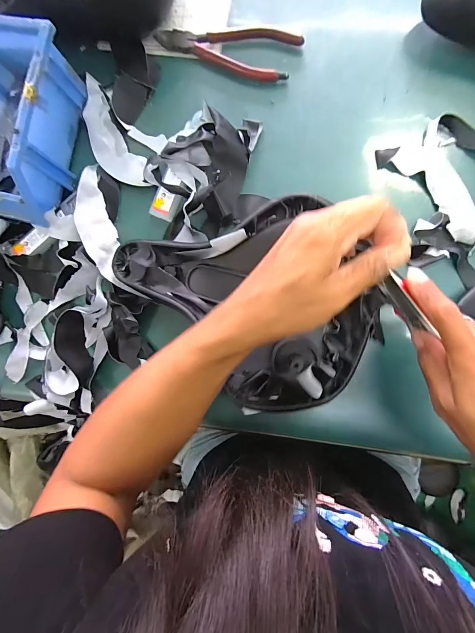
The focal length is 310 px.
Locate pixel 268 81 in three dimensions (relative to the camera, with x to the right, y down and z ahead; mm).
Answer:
(34, -252, 330)

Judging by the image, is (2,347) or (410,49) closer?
(410,49)

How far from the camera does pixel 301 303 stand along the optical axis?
18.0 centimetres

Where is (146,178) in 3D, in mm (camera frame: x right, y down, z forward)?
(-97, -146, 324)

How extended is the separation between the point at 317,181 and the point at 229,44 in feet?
0.604

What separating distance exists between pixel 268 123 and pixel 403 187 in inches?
6.12

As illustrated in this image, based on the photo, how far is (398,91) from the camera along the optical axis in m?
0.315

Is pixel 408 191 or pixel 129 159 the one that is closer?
pixel 408 191

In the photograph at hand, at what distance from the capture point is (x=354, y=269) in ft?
0.620

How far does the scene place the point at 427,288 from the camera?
22.1 centimetres

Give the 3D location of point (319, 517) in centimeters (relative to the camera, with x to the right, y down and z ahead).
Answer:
(4.8, 11.7, 17.9)

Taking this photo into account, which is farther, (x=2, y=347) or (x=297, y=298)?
(x=2, y=347)

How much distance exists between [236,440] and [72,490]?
239mm

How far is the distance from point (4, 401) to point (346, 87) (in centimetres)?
52.9

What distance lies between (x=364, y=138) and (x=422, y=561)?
350 millimetres

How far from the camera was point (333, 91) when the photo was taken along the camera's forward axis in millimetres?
322

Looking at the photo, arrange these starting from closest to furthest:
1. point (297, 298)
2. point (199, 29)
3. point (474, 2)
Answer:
1. point (297, 298)
2. point (474, 2)
3. point (199, 29)

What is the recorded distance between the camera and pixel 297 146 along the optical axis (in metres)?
0.324

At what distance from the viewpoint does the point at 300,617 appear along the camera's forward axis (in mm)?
135

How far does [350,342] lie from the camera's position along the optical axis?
0.274m

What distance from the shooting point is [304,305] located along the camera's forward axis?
180mm

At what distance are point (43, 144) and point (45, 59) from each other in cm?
7.4

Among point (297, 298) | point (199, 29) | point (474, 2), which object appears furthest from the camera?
point (199, 29)
